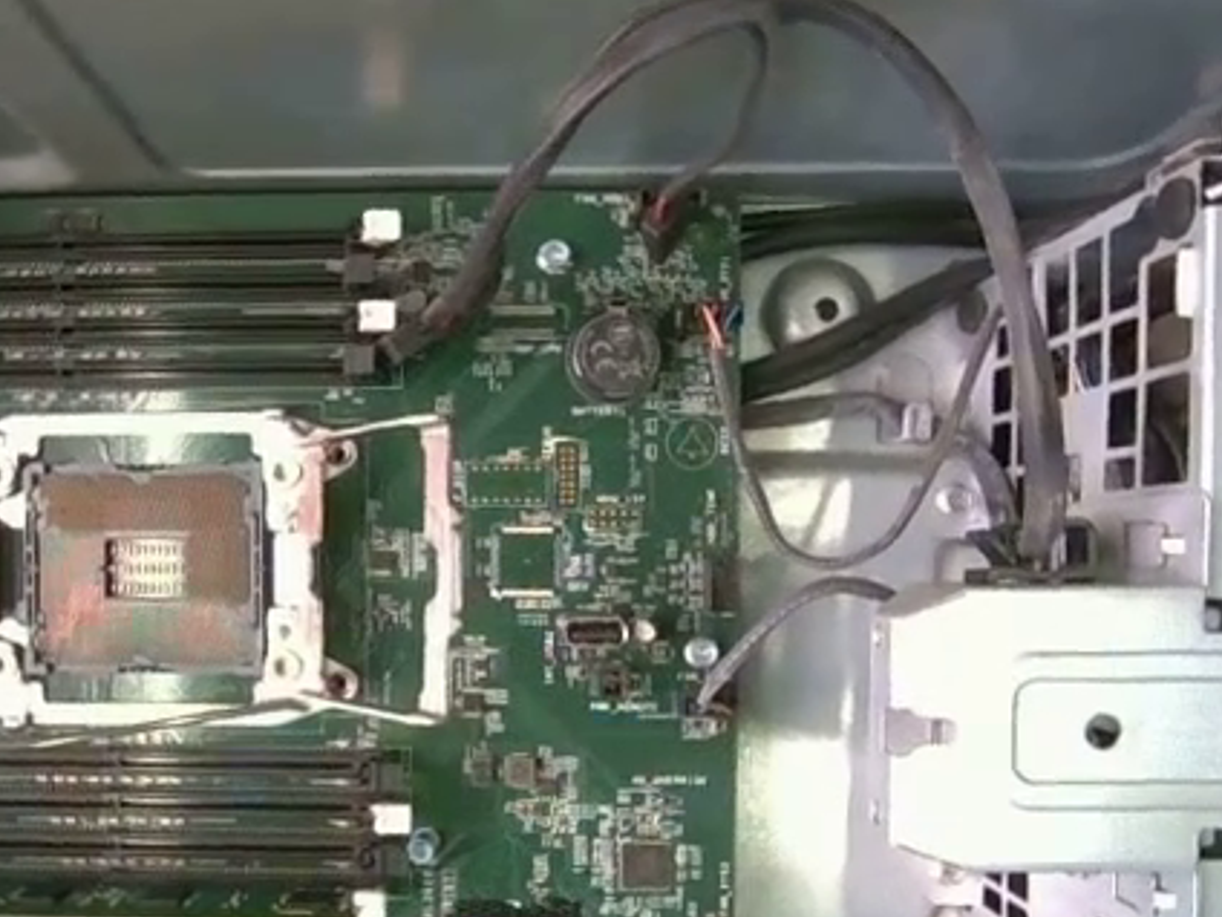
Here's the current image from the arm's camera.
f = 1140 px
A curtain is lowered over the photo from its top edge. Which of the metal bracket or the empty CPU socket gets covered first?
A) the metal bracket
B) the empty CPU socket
B) the empty CPU socket
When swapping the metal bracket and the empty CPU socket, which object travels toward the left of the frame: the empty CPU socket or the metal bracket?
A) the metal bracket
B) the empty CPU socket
A) the metal bracket
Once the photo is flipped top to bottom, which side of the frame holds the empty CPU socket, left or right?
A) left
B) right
A) left
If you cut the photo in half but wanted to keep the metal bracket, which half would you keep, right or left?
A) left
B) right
B) right
